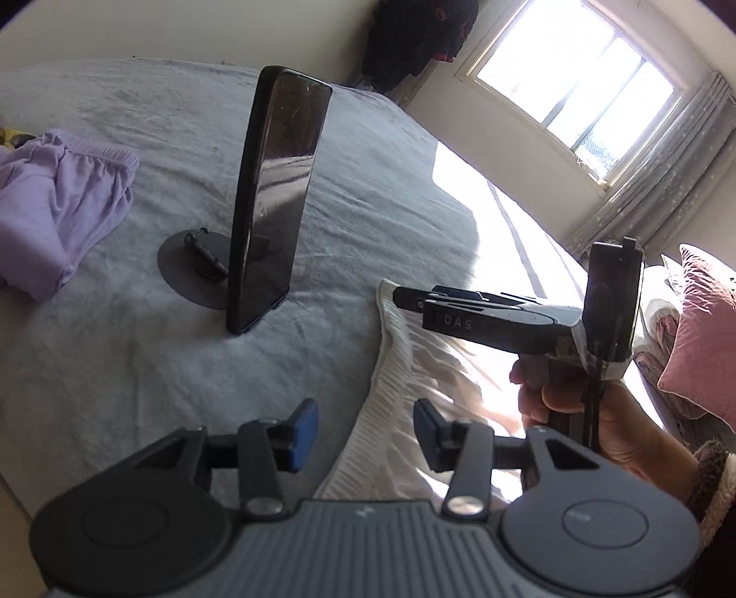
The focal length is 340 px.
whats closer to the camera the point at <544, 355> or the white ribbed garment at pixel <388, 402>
The point at <544, 355>
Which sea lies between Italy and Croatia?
The Adriatic Sea lies between Italy and Croatia.
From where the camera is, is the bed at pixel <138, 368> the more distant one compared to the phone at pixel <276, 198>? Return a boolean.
False
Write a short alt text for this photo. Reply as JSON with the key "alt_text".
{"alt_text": "A hand holds a black gripper device over a bed with clothes on it, beside an upright phone, in a room with a bright window."}
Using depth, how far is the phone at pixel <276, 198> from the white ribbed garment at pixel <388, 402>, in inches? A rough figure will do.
6 inches
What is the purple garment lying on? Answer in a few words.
A grey bed sheet
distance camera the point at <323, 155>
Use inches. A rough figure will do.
20 inches
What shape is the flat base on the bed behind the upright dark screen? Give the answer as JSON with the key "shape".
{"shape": "round"}
